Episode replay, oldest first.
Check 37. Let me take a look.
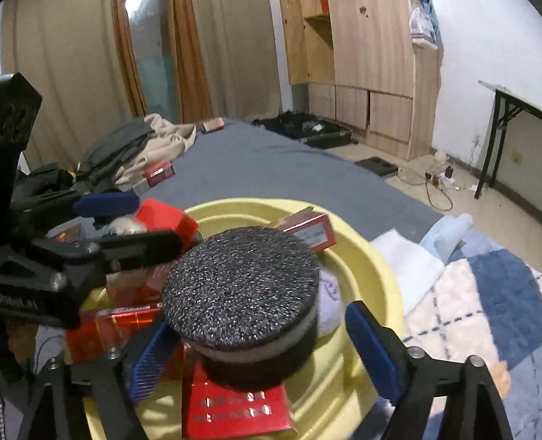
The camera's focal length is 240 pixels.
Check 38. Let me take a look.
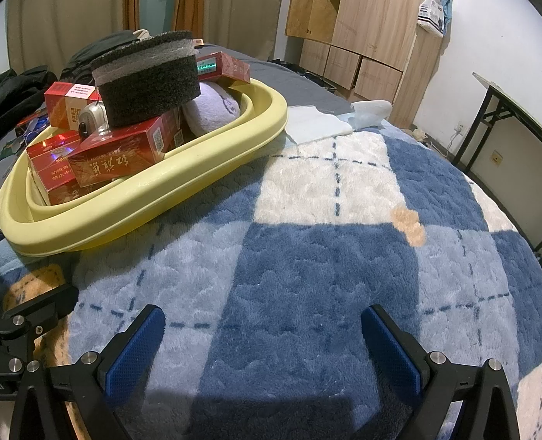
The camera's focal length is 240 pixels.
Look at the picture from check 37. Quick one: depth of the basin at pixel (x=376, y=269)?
14.7cm.

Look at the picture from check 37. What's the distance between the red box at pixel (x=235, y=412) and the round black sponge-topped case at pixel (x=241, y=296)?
5.6cm.

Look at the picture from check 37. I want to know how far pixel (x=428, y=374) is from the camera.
5.4cm.

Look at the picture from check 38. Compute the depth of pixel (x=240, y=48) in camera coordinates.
166.9cm.

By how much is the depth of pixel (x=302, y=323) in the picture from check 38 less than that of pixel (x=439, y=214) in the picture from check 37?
12.5cm.

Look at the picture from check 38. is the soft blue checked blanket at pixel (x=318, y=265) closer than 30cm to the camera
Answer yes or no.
Yes.

